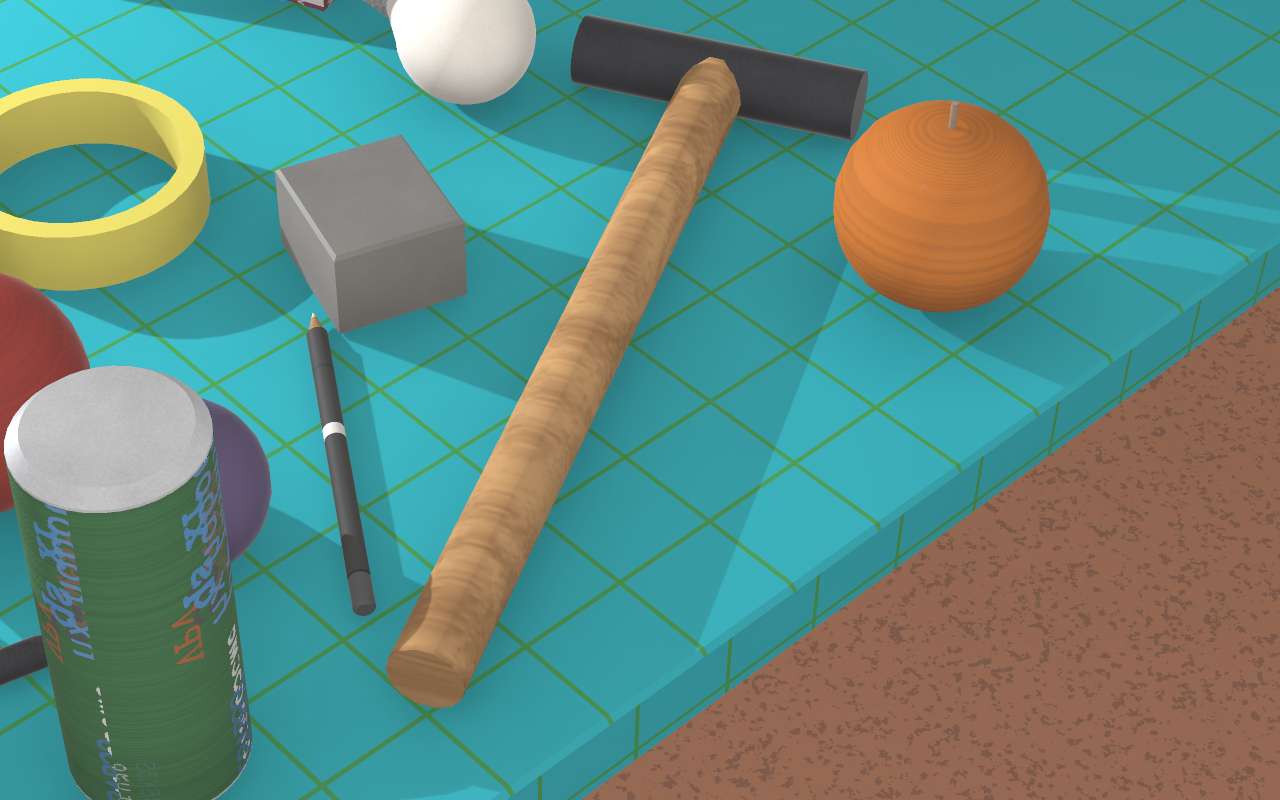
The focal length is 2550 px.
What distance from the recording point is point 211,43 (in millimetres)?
1001

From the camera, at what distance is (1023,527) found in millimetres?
1661

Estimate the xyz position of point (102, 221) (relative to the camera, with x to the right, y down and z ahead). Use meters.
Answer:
(-0.186, -0.062, 0.883)

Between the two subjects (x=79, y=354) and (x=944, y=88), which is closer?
(x=79, y=354)

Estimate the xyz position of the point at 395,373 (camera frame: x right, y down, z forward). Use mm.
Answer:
(-83, -9, 866)

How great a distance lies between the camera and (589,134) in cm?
96.4

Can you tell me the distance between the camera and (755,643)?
0.800m

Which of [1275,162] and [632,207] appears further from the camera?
[1275,162]

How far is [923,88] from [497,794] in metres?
0.377

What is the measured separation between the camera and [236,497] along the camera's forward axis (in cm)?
76.6

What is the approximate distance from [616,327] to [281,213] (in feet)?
0.439

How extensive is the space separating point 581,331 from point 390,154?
0.106 metres

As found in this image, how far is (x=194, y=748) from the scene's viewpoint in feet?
2.326

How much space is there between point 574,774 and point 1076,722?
32.96 inches

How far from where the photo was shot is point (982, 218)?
2.783ft

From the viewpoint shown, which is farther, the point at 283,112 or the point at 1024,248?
the point at 283,112

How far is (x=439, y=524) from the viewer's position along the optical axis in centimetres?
81.5
